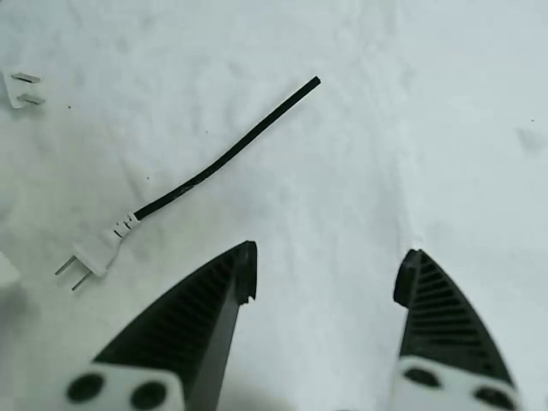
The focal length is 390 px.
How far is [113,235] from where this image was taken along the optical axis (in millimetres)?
223

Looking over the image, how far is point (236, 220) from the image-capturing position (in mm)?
217

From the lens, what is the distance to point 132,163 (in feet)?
0.732

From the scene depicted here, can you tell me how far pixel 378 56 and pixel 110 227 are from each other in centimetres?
17.7

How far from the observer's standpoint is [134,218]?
0.725 feet

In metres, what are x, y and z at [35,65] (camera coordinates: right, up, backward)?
(-0.138, 0.079, -0.230)

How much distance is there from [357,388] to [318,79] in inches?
6.68

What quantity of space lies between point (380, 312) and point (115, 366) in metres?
0.162

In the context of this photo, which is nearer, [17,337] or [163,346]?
[163,346]

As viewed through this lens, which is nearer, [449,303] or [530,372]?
[449,303]

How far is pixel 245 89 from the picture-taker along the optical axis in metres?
0.217

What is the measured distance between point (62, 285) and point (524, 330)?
10.04 inches

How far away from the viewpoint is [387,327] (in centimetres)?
20.9

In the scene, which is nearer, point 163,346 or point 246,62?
point 163,346

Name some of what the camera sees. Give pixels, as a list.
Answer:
- short-cord plug (92, 255)

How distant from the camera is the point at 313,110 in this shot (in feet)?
0.700

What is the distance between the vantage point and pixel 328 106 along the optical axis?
213mm

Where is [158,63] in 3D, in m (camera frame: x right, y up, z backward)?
(-0.063, 0.078, -0.222)
